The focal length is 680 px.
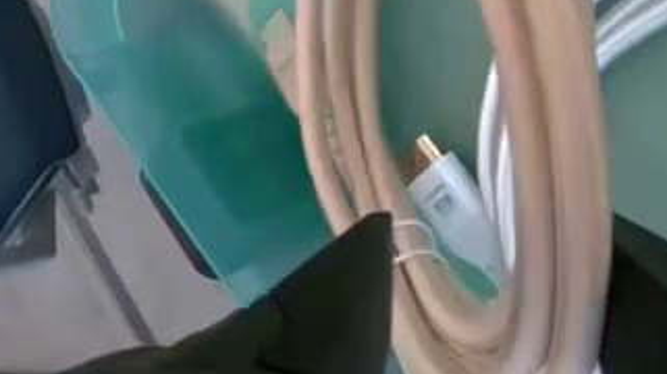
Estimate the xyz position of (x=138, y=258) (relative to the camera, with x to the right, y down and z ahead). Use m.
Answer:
(-0.496, 0.180, 1.833)

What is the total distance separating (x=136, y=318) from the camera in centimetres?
192.6

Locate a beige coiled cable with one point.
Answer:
[458,55]

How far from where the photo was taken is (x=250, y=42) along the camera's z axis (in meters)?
0.242

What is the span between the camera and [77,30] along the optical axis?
0.675 feet

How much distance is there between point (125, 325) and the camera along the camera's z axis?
6.559 feet

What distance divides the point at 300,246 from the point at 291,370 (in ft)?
0.463

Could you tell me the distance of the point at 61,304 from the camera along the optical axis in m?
2.235

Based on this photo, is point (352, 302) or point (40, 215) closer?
point (352, 302)

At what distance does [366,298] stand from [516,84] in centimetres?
3.2

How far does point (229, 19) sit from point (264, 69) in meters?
0.024

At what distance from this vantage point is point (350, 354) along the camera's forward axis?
0.073 m

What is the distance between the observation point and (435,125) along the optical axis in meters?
0.202

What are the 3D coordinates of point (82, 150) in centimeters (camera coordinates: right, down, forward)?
(-39.6, -6.1, 112.4)

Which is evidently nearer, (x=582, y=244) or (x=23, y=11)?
(x=582, y=244)

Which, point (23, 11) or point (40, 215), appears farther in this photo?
point (40, 215)

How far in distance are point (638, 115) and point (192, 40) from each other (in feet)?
0.480

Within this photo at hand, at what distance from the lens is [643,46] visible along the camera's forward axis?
153 millimetres
